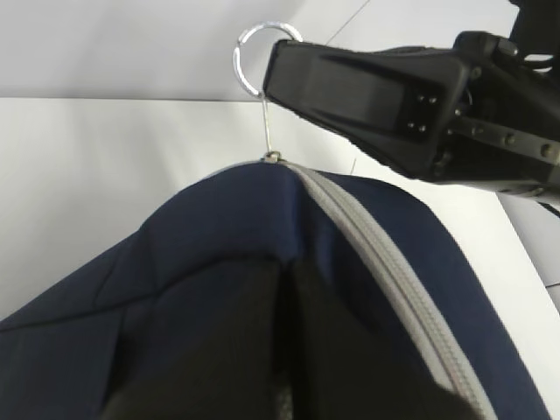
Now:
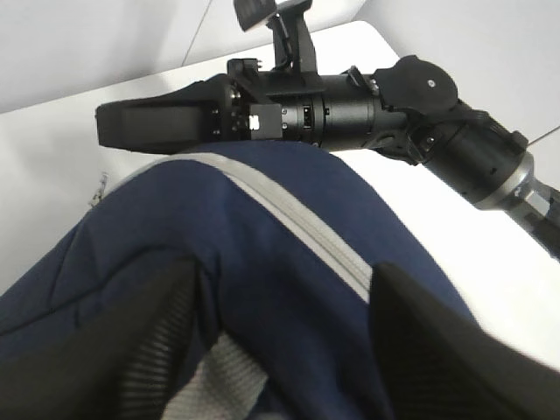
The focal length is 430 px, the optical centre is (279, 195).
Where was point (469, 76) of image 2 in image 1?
hidden
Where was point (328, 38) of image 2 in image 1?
hidden
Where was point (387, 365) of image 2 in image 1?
on the gripper
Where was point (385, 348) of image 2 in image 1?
on the gripper
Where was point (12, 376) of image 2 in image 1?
on the gripper
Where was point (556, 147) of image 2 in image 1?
out of view
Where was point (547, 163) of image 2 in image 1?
out of view
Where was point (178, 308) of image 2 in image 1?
on the gripper
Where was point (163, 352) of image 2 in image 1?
on the gripper
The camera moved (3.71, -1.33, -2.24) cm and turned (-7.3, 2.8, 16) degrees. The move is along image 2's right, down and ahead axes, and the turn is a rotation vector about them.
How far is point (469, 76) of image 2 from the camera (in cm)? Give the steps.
Same point in image 1: hidden, so can't triangulate
Depth by eye ≈ 69.1 cm
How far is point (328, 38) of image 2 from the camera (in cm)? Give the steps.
Same point in image 1: hidden, so can't triangulate
Depth by eye ≈ 68.6 cm
